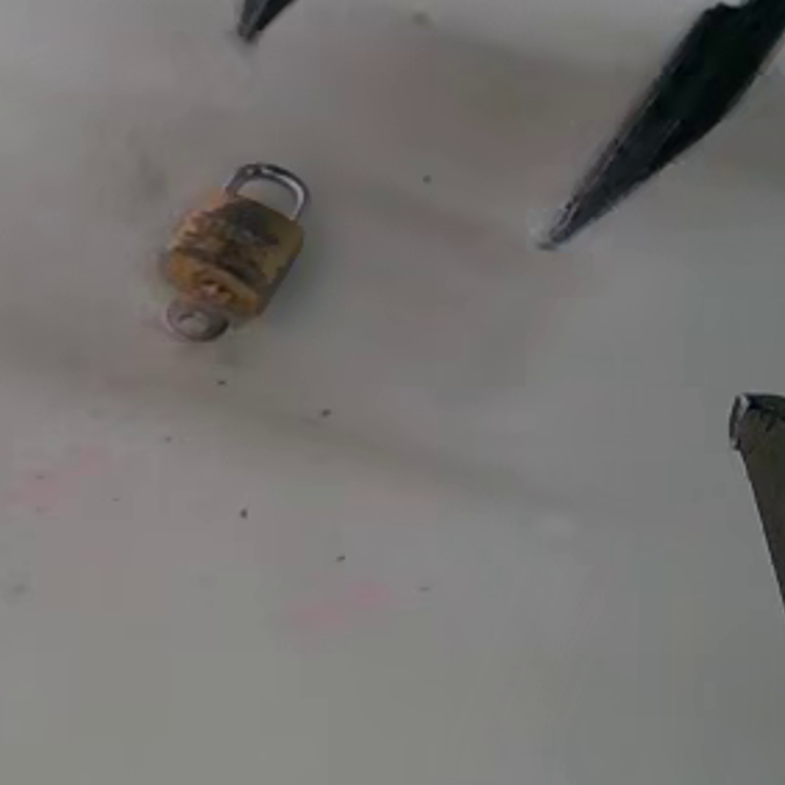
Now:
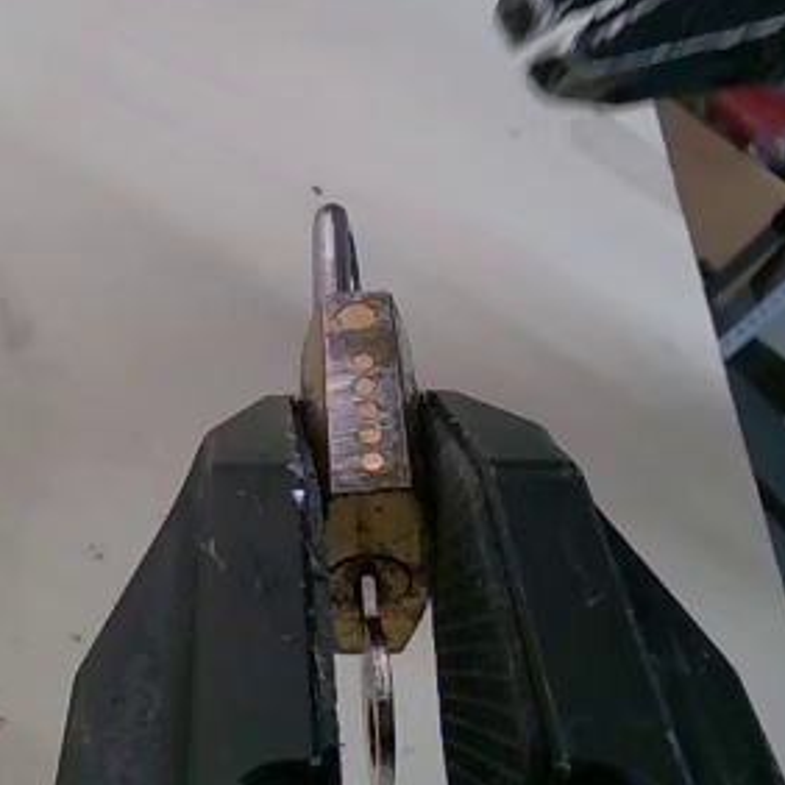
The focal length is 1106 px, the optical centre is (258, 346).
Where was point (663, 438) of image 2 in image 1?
out of view
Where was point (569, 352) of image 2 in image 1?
hidden
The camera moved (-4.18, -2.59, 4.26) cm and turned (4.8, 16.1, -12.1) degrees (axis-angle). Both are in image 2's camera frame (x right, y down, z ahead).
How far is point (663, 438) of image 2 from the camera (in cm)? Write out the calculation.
In image 1: out of view, so can't triangulate
Depth ~ 29.4 cm
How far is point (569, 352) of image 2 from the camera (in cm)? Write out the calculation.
In image 1: hidden, so can't triangulate
Depth ~ 29.7 cm
